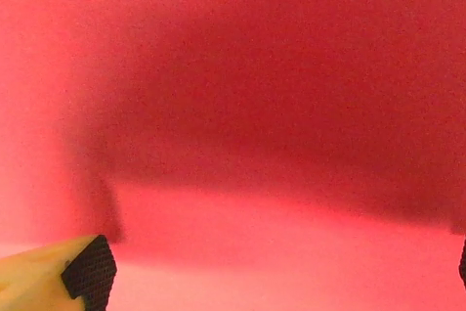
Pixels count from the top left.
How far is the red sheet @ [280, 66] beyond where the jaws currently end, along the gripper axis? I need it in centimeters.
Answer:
1.1 cm
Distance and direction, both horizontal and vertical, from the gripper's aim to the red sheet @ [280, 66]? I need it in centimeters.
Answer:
Left: 0.2 cm / up: 4.3 cm
